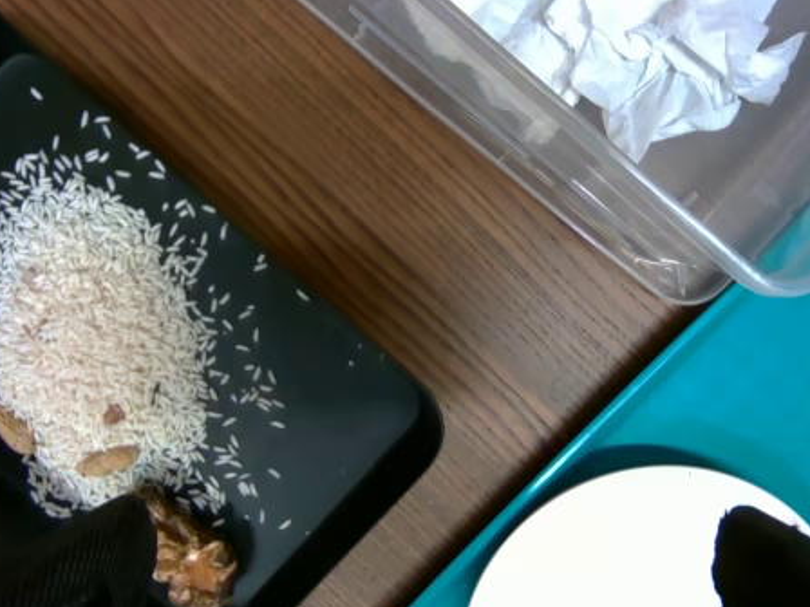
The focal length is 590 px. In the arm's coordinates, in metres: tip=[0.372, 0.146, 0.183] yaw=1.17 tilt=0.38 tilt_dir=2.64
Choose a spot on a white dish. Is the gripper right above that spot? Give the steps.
White dish: at (599, 573)
Where the gripper would land: (420, 360)
Offset right in the picture ≈ 0.090 m
Offset up in the picture ≈ -0.106 m
Picture right, in the arm's axes = (cos(yaw), sin(yaw)) = (cos(1.17), sin(1.17)) = (0.390, 0.921)
Picture up, in the arm's axes = (-sin(yaw), cos(yaw)) = (-0.921, 0.390)
Move = offset right × picture right + offset up × picture up = 0.090 × (0.390, 0.921) + (-0.106) × (-0.921, 0.390) = (0.133, 0.042) m
Target = tip + move = (0.372, 0.146) + (0.133, 0.042) = (0.505, 0.188) m
Distance to move = √(0.133² + 0.042²) = 0.139 m
Lined up (within 0.02 m)? 0.139 ≥ 0.02, so no
